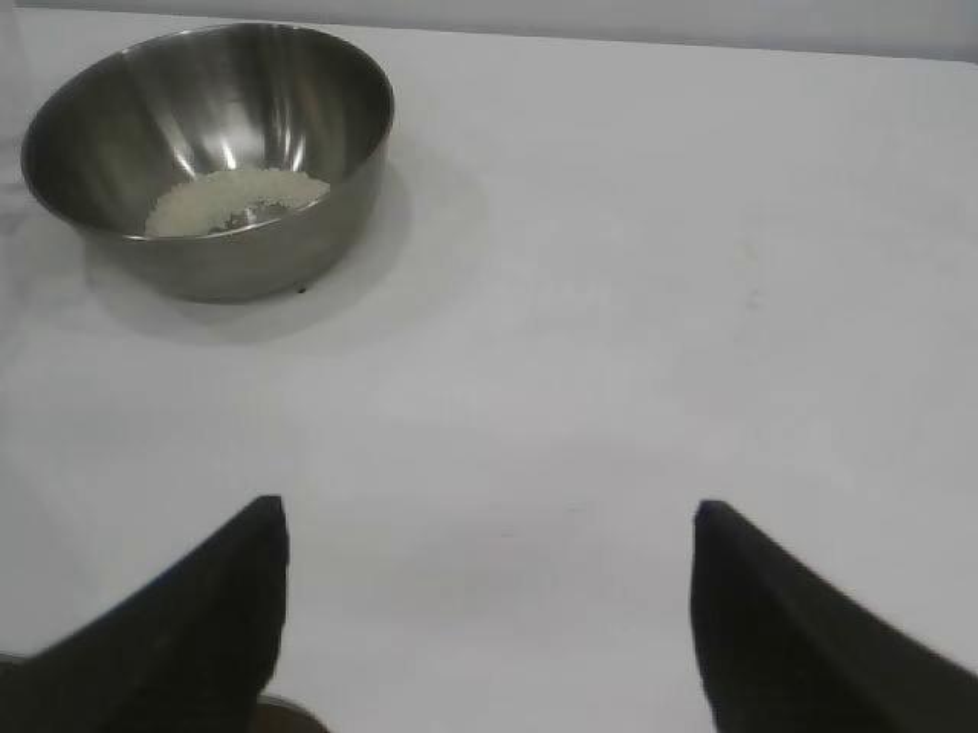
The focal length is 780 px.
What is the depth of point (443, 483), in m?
0.368
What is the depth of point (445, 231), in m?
0.485
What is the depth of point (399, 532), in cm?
35.2
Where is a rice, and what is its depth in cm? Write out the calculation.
Position in the image: (199, 206)
Edge pixels: (147, 220), (309, 175)
Apparent span = sqrt((309 - 147)^2 + (220 - 175)^2) = 168 px
Actual span: about 10.1 cm
Distance = focal length * actual span / apparent span = 780 * 10.1 / 168 = 46.9 cm
